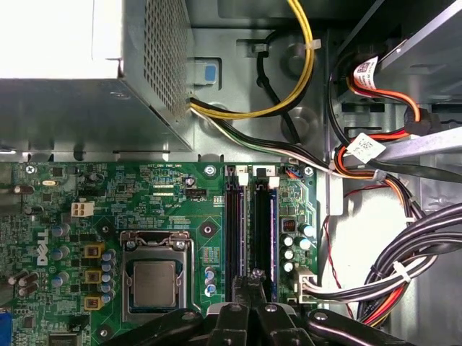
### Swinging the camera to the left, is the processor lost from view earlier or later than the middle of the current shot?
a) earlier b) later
b

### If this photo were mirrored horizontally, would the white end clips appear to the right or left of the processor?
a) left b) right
a

